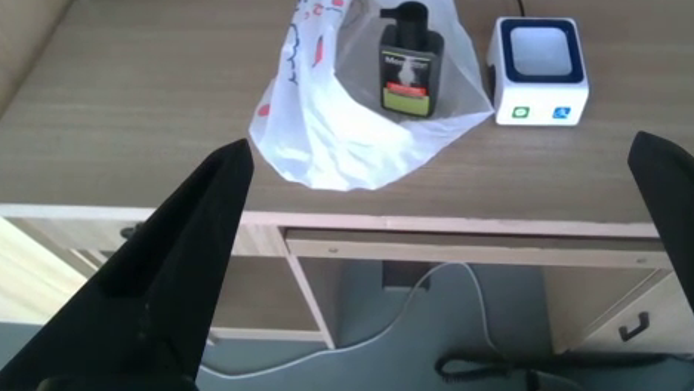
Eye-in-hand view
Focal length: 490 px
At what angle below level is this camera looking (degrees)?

59°

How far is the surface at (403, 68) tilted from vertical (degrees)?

1°

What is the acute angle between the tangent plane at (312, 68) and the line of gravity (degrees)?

35°

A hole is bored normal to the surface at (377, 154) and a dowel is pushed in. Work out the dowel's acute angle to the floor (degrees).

8°

